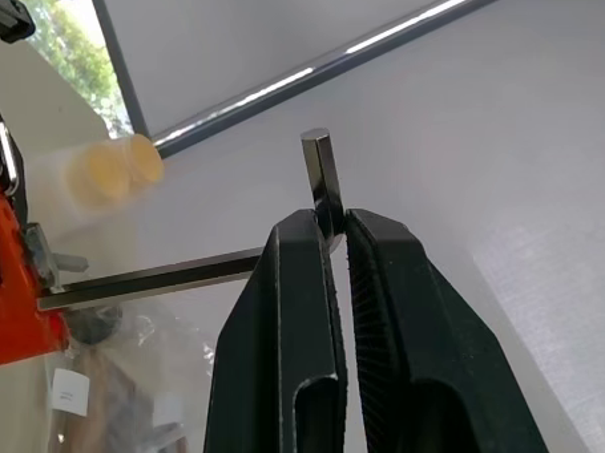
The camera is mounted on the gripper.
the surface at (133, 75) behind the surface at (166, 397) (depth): 50.5 cm
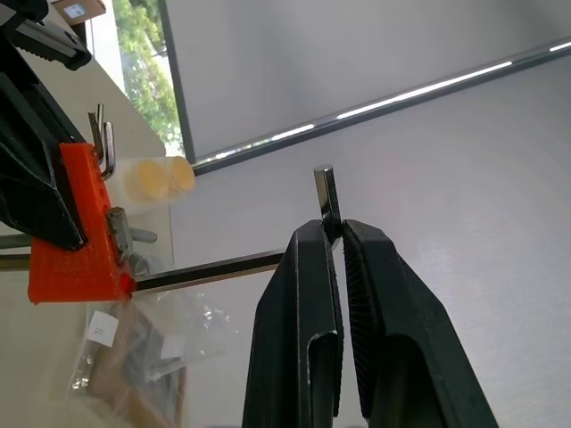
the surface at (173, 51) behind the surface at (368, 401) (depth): 99.3 cm
